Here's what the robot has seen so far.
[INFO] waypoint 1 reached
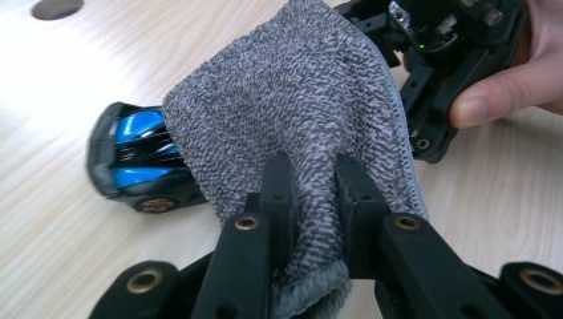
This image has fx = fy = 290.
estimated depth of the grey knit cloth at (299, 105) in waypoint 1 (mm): 98
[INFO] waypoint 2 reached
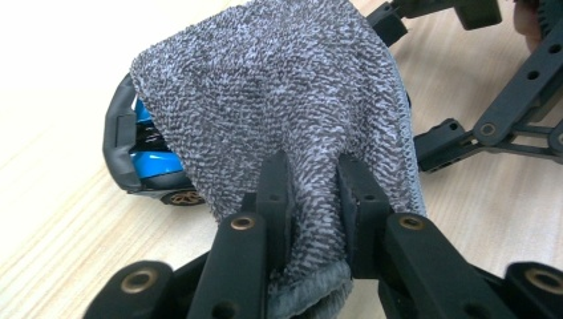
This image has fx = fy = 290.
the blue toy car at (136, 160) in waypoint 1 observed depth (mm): 166
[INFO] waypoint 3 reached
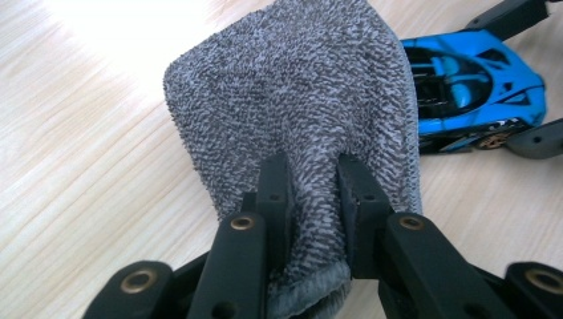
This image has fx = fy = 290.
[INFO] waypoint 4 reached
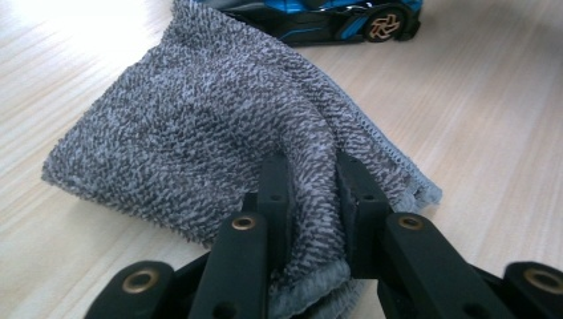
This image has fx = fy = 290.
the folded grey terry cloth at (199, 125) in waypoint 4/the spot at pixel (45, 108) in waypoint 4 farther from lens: spot at pixel (45, 108) in waypoint 4
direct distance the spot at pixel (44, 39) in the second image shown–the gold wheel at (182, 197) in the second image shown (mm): 180
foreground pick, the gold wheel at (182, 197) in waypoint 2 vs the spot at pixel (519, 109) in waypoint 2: spot at pixel (519, 109) in waypoint 2
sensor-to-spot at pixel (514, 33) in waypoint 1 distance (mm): 136
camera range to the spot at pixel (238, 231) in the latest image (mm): 65
